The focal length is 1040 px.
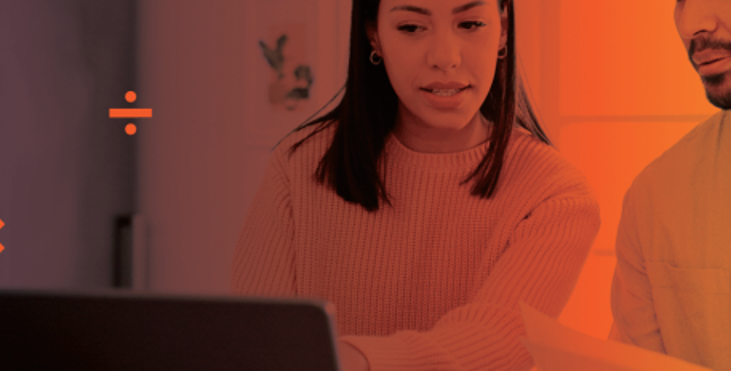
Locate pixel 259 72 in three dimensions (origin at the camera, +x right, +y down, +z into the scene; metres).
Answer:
(-0.28, -0.30, 2.82)

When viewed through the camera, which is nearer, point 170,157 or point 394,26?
point 394,26

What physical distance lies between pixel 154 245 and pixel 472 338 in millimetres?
1946

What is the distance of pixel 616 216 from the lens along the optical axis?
246 cm

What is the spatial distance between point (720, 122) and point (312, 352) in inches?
36.7

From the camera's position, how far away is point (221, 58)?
2905 mm

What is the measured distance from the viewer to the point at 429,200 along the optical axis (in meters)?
1.48

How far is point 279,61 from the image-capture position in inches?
109

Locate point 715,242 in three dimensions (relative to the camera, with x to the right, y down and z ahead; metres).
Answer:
(0.45, 0.07, 1.31)

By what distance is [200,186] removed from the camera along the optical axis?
2.95 metres

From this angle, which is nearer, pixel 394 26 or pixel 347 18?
pixel 394 26

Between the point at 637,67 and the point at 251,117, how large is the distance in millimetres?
1036

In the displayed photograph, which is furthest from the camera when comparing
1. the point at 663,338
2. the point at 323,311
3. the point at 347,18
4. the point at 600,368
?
the point at 347,18

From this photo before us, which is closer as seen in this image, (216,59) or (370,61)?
(370,61)

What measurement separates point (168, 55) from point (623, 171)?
133 centimetres

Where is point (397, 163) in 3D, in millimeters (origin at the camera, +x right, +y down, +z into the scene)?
(48, -32, 1524)

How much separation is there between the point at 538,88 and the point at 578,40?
6.0 inches

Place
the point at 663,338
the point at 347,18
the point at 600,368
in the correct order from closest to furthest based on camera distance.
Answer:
1. the point at 600,368
2. the point at 663,338
3. the point at 347,18

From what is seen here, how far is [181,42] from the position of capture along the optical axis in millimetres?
2973

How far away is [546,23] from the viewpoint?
2.53 metres

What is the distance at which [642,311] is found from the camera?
138cm

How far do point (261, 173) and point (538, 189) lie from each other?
1.52 meters

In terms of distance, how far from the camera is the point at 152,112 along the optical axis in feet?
9.96
